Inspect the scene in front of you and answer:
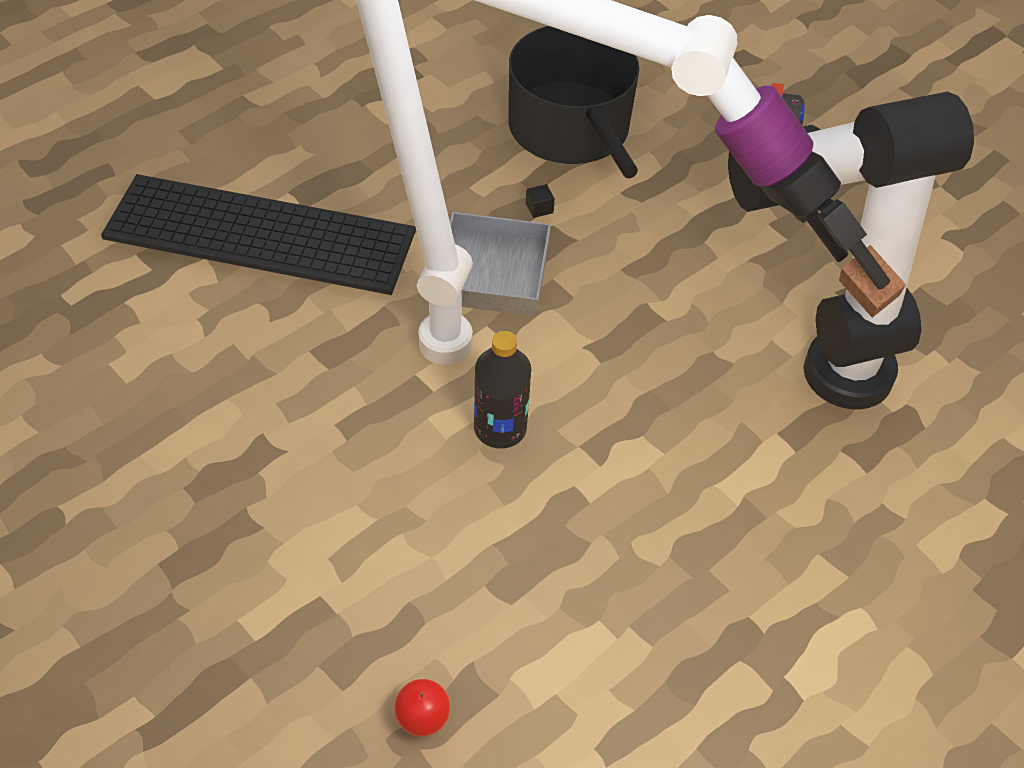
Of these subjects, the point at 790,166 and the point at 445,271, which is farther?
the point at 445,271

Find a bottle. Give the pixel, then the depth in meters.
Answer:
(502, 393), 1.565 meters

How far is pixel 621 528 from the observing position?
1.593 m

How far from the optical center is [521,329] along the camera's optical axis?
5.848 feet

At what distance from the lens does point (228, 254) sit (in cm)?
182.9

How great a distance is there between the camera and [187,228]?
1.853m

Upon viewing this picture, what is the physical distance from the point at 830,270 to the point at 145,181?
102.1 centimetres

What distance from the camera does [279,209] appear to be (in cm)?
188.3

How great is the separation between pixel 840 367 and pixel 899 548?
25.6 cm

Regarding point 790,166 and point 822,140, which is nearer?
point 790,166

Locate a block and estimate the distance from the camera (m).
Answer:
[867,287], 1.387 m

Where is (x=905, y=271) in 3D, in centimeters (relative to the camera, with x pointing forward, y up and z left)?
(157.0, 13.8, -48.2)

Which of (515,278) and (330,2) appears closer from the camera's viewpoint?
(515,278)

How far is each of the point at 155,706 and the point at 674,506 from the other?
663 millimetres

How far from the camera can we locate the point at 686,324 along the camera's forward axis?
1799 millimetres

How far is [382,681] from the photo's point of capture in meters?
1.458

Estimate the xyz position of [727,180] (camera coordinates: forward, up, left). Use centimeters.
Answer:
(197.9, 31.4, -33.3)

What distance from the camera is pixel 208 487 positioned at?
160.7 cm

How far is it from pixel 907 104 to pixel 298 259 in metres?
0.852
